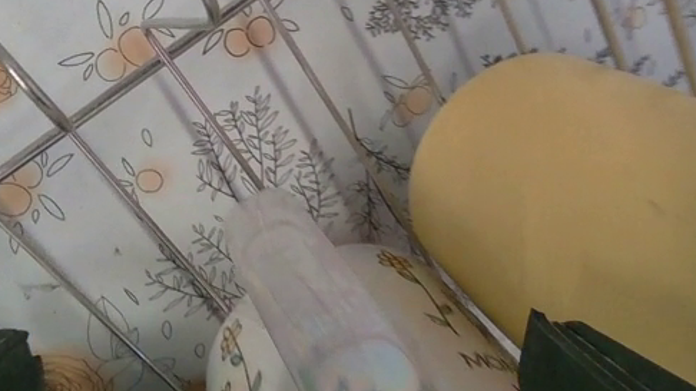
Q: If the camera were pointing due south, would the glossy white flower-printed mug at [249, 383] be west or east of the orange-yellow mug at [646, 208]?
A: east
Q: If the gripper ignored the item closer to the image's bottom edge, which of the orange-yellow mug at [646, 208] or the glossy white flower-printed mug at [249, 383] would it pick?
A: the orange-yellow mug
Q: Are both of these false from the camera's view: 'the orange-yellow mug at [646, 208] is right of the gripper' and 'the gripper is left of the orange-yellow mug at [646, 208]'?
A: no
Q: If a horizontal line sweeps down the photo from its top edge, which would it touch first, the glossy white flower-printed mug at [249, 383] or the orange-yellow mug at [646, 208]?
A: the orange-yellow mug
